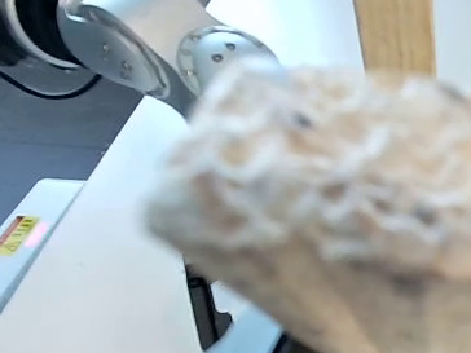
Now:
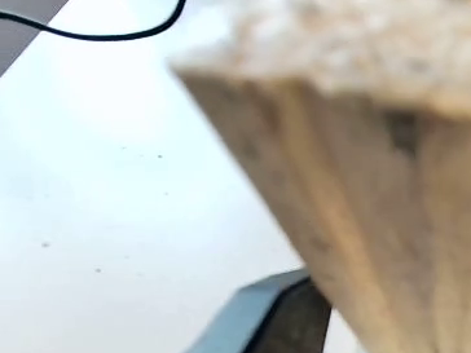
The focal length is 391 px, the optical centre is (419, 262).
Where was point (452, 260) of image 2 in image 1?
moved
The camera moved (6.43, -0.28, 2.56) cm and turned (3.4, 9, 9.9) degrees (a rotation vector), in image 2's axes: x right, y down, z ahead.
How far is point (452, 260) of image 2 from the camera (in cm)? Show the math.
Same point in image 1: it moved, so can't triangulate
Depth ≈ 6.1 cm
